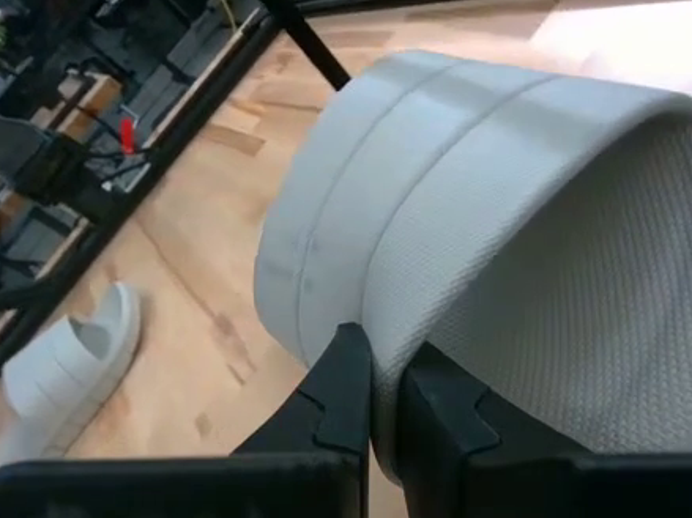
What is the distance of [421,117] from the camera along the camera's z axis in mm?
114

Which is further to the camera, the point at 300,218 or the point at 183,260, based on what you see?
the point at 183,260

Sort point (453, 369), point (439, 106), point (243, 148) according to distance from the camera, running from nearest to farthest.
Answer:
point (453, 369) → point (439, 106) → point (243, 148)

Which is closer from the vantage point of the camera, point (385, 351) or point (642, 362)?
point (385, 351)

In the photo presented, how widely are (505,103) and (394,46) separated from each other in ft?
1.36

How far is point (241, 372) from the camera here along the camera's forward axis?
0.36 m

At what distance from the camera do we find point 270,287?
5.37 inches

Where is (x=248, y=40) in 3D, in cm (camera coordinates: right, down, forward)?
(-14.1, -31.7, 73.8)

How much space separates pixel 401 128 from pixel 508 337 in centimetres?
6.6

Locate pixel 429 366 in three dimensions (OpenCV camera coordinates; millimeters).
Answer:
(13, 17, 83)

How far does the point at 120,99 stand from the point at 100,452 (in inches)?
55.75

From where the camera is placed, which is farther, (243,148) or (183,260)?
(243,148)

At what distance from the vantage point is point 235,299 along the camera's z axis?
41.4 cm

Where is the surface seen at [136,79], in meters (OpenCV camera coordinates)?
(-1.802, -1.544, 4.367)

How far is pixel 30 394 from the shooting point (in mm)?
425

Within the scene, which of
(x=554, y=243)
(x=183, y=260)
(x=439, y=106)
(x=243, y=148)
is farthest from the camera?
(x=243, y=148)

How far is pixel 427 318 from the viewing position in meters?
0.09

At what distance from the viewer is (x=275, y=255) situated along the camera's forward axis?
135 millimetres

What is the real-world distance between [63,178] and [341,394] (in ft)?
2.25

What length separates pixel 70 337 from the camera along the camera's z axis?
456 millimetres

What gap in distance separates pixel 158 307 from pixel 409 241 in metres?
0.44

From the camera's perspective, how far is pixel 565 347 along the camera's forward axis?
5.51 inches

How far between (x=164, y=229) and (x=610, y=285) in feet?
1.75
